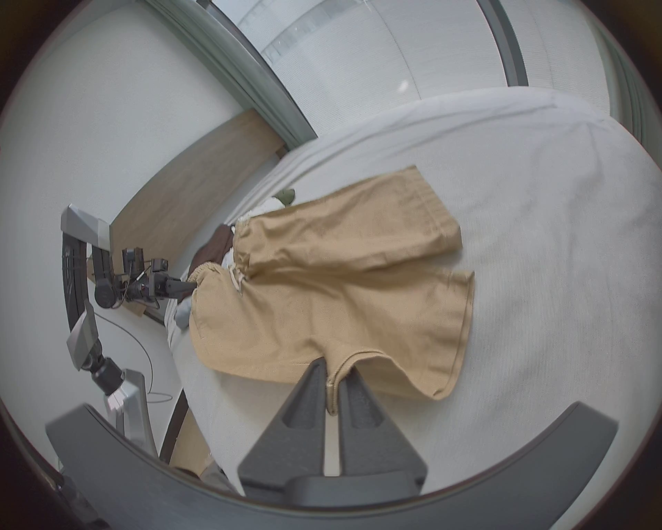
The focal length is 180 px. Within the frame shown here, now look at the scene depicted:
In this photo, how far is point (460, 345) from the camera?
0.122 meters

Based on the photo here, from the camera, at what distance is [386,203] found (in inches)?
11.02

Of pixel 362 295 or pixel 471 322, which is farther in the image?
pixel 362 295

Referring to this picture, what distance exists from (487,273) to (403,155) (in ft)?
1.106

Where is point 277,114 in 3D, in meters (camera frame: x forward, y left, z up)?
(1.004, 0.378, 1.077)

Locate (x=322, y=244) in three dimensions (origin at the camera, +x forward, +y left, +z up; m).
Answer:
(0.252, 0.011, 0.030)

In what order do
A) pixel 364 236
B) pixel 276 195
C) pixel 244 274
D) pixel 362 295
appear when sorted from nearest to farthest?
pixel 362 295, pixel 364 236, pixel 244 274, pixel 276 195

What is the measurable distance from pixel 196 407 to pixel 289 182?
2.469ft

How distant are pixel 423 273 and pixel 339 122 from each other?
52.47 inches

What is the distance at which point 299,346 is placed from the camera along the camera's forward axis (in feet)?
0.646

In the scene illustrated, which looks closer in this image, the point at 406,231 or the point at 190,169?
the point at 406,231

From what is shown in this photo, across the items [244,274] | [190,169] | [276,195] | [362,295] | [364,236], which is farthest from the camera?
[190,169]

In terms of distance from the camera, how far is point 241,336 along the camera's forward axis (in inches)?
9.75

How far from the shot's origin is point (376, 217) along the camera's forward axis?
27.3cm

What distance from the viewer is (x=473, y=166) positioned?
0.227m

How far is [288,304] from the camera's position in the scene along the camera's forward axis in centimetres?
25.3

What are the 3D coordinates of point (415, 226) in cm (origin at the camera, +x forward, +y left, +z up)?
(22.1, -11.2, 5.2)

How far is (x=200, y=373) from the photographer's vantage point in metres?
0.290

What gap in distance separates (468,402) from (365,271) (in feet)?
0.541

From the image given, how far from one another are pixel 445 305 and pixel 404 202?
17.5cm

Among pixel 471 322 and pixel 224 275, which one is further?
pixel 224 275

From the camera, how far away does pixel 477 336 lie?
0.121m

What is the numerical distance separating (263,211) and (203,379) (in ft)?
1.487
